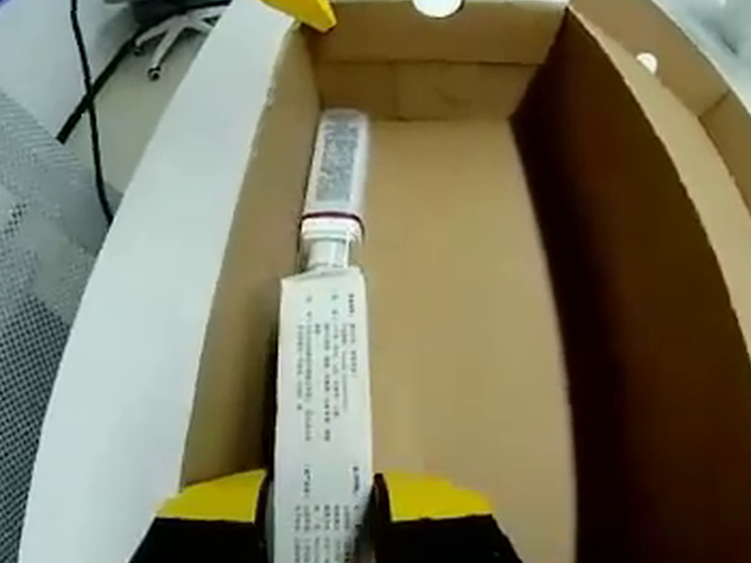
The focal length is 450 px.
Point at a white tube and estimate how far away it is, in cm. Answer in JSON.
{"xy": [332, 210], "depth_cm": 20.5}
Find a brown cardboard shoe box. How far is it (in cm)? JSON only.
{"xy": [612, 343], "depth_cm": 16.2}
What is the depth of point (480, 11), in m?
0.20
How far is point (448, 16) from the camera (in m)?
0.21
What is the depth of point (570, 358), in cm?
17.9
